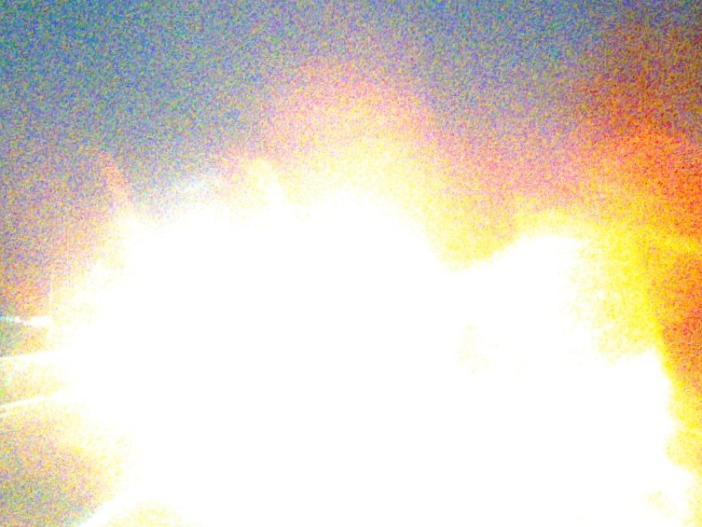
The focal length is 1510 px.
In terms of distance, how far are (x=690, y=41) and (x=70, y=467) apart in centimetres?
1962

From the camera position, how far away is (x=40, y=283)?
113ft

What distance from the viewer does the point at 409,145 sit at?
287 inches

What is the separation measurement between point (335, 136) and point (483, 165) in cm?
72

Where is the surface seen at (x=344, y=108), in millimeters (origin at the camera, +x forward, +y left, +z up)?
(7216, 29, 704)

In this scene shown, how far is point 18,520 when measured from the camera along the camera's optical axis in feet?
38.1

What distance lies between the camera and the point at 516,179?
7.30 meters

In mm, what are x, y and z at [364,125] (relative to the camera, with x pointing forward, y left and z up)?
(7226, -70, 627)

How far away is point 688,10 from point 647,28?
1347 centimetres

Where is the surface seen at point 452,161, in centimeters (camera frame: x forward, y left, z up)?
(724, -49, 46)

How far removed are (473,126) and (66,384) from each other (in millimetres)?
24639

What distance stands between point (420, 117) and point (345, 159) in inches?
16.3

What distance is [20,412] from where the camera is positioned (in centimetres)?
2482

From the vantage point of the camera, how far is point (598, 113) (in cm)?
4349

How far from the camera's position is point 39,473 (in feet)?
50.7

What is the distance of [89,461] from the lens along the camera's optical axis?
16.6m

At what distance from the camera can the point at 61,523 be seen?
37.7ft
